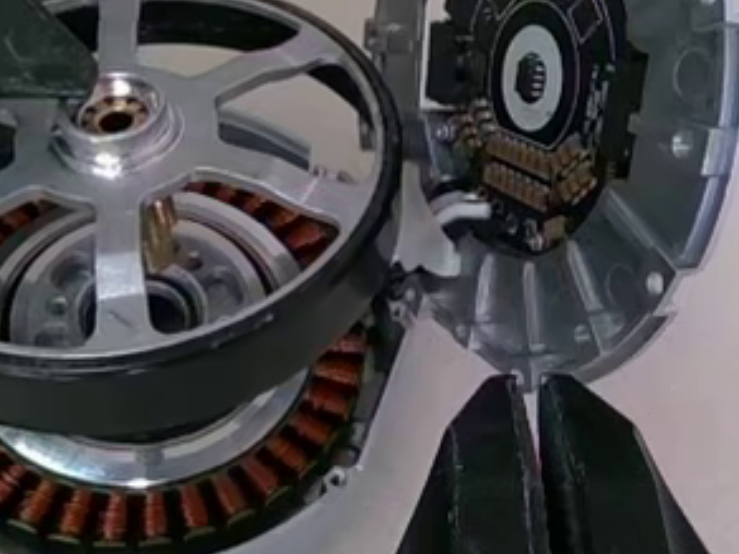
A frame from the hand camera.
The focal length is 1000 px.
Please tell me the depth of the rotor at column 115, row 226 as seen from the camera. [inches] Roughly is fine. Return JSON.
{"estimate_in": 5}
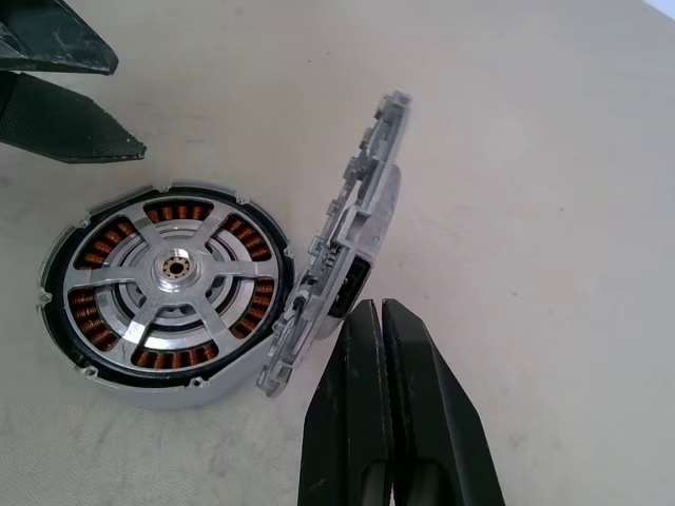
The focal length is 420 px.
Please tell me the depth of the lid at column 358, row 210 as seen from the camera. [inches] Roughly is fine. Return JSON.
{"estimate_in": 4}
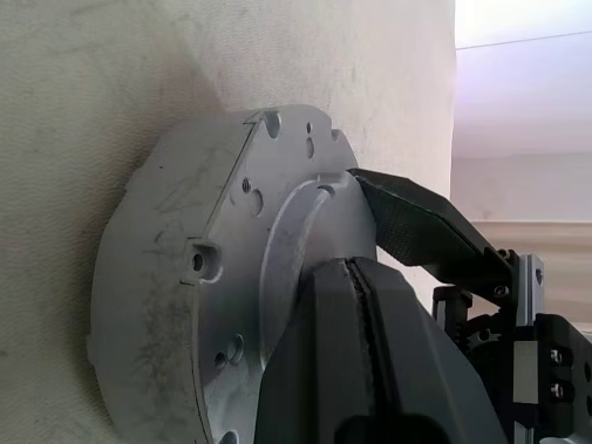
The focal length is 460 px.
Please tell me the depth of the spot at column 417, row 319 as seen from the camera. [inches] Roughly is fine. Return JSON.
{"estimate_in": 3}
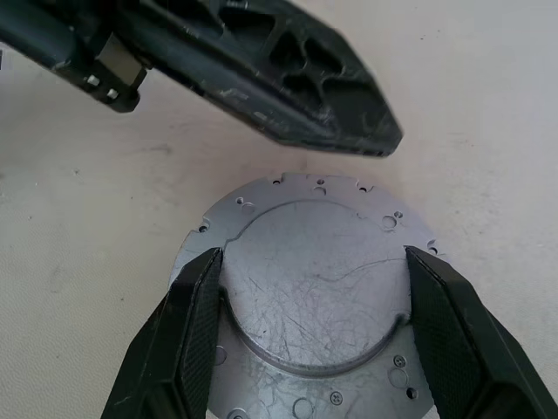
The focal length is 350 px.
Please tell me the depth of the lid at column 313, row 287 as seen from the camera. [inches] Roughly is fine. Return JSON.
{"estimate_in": 4}
